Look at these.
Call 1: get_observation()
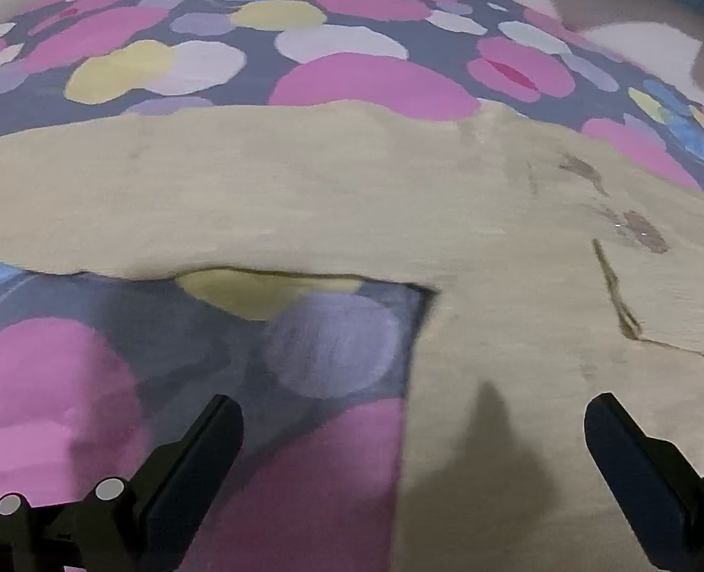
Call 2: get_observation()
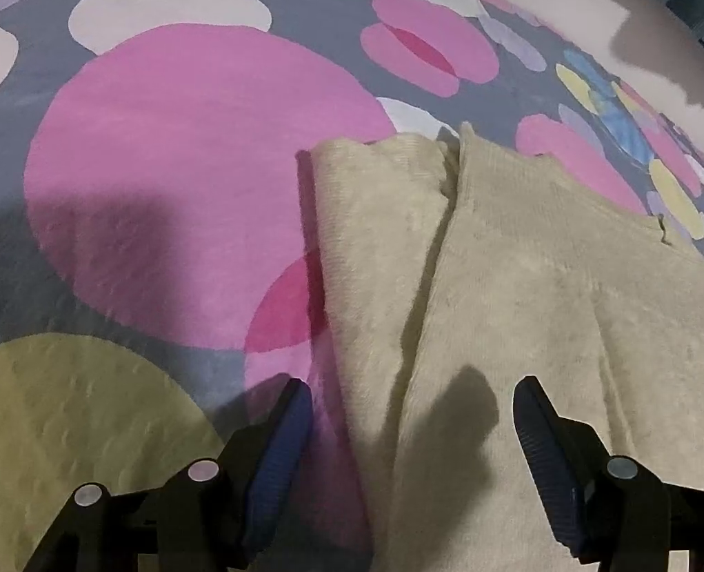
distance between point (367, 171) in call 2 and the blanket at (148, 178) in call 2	0.08 meters
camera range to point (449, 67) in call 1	0.35 meters
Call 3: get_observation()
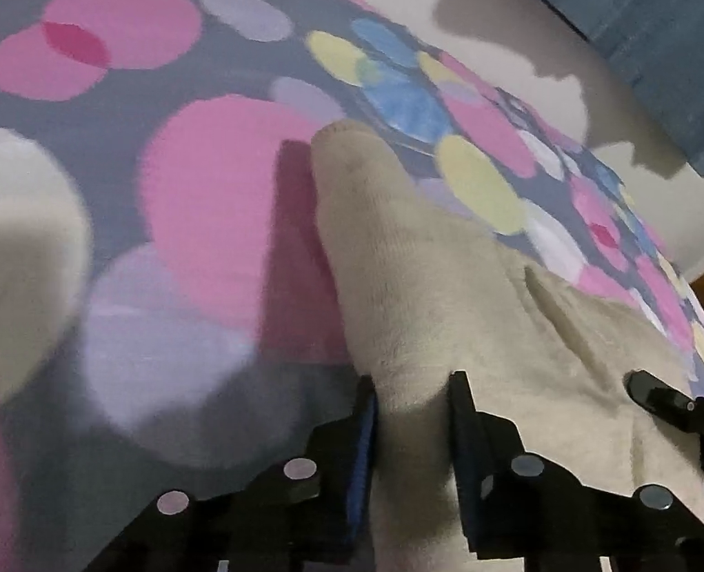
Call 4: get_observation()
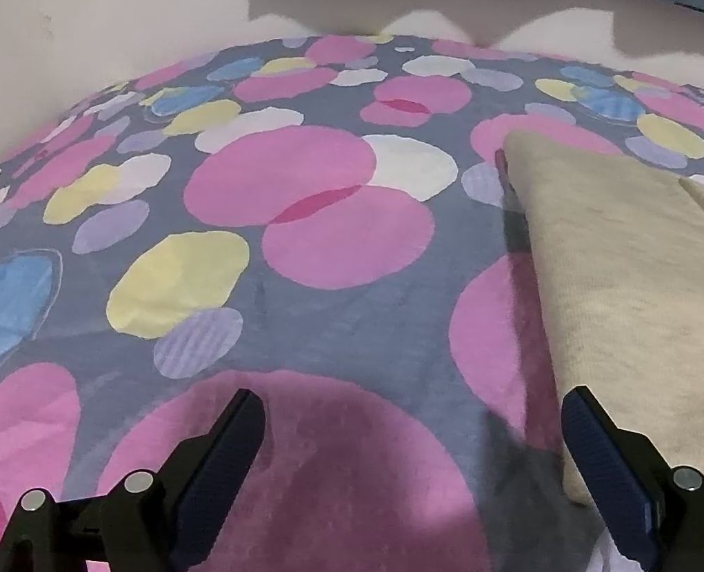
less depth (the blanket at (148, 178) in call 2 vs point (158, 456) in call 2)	Point (158, 456) in call 2
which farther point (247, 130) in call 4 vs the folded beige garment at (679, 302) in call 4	Point (247, 130) in call 4
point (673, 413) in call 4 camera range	0.12 meters
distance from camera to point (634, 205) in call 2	0.29 meters
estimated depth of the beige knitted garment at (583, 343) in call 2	0.16 meters
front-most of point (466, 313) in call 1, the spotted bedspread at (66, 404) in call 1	The spotted bedspread at (66, 404) in call 1
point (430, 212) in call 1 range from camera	0.21 meters
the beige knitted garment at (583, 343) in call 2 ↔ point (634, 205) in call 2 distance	0.22 meters
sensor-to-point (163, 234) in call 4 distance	0.29 meters
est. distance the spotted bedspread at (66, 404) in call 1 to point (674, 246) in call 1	0.36 meters
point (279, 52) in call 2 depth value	0.20 meters
